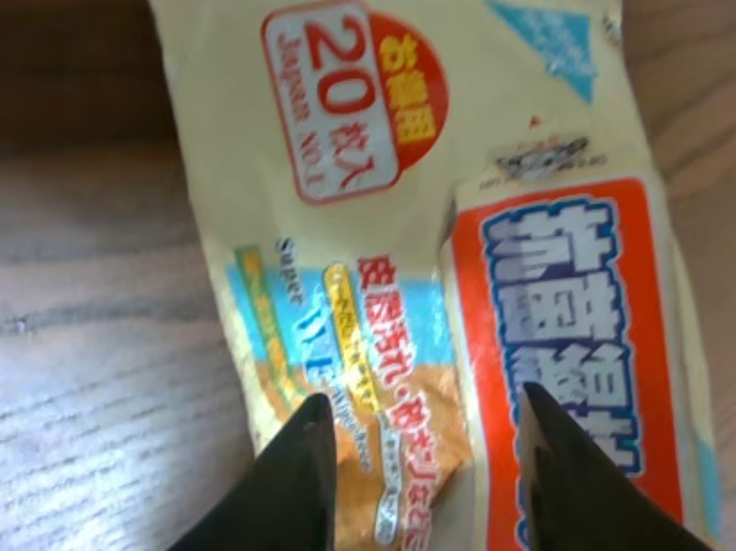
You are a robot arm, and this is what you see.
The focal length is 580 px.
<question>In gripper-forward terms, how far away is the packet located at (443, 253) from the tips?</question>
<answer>Something like 37 mm.</answer>
